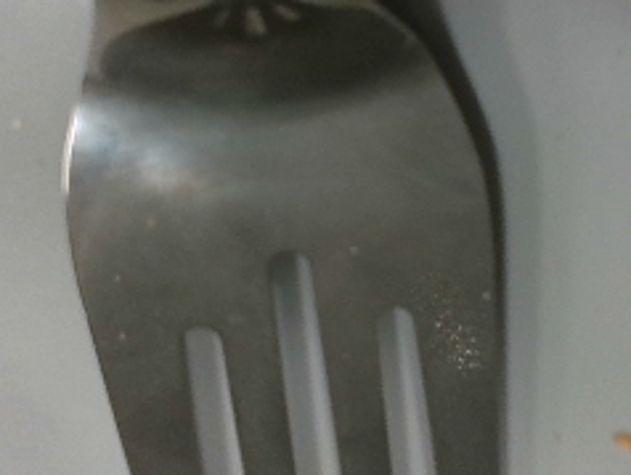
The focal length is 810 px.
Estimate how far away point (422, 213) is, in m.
0.082
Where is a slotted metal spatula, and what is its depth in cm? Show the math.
Location: (266, 120)
Endpoints: (70, 176), (478, 159)
Span in the image = sqrt((478 - 70)**2 + (176 - 159)**2) = 408 px
True span ~ 4.0 cm
Distance from the camera = focal length * true span / span in the image = 810 * 4.0 / 408 = 7.9 cm
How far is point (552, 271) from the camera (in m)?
0.093
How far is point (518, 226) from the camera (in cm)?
9.1
